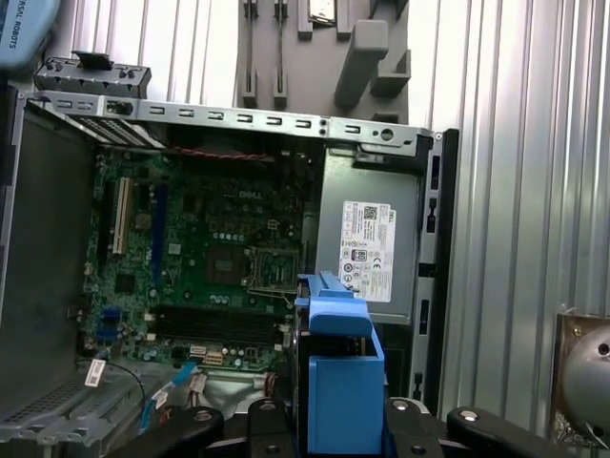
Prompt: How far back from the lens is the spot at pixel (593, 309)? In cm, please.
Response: ~46.8 centimeters

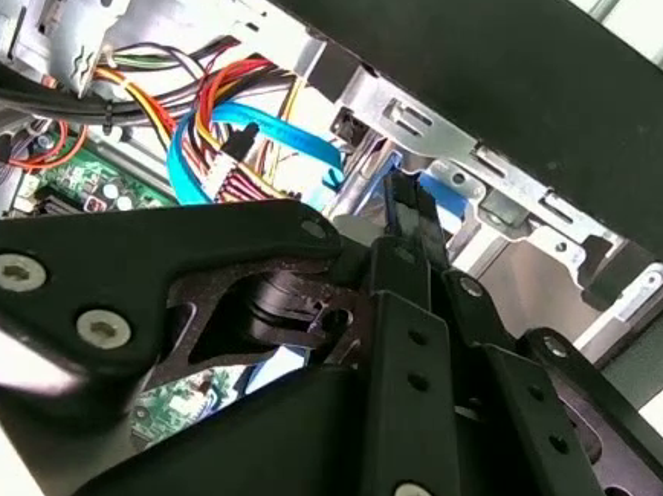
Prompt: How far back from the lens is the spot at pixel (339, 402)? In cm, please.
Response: ~8.5 centimeters

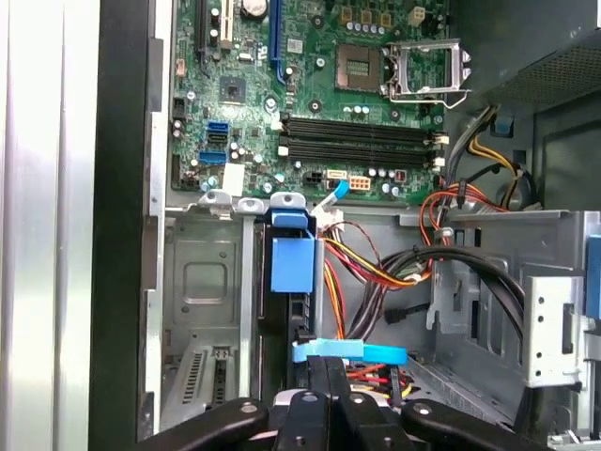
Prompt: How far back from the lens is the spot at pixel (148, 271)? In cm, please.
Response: ~16.0 centimeters

